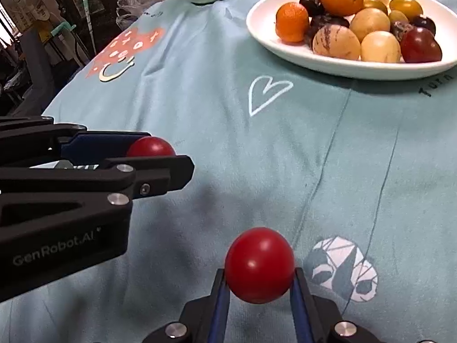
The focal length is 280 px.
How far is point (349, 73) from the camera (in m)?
0.20
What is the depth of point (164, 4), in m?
0.43
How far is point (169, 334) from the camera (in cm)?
7.3
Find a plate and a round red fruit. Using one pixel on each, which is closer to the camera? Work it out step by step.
Plate: at (454, 40), depth ≈ 20.6 cm
Round red fruit: at (259, 261), depth ≈ 10.4 cm
Compare the depths: 10.4 < 20.6
Closer to the camera: round red fruit
